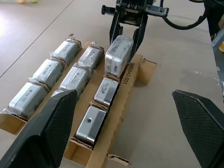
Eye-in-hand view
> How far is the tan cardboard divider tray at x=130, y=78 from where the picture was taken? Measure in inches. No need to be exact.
I'd estimate 8 in.
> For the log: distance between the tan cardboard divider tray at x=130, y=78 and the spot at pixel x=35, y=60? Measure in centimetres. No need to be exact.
About 18 cm.
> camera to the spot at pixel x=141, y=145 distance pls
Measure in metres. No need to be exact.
Looks like 0.17 m.
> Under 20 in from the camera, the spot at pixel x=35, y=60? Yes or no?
yes
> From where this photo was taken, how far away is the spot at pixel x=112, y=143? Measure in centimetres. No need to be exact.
Estimated at 16 cm.
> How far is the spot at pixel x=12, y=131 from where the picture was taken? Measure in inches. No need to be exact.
The spot at pixel x=12, y=131 sits about 7 in away.
